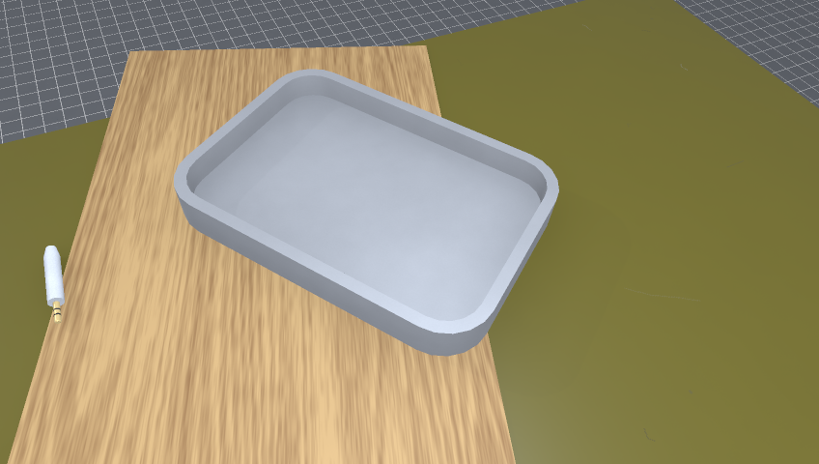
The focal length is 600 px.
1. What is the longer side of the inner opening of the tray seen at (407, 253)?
~8.0 inches
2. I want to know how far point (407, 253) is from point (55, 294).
~7.9 inches
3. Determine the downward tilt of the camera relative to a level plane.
~51°
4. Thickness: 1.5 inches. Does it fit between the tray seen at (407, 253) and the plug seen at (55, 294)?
yes
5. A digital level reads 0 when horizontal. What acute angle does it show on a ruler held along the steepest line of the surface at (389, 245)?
~0°
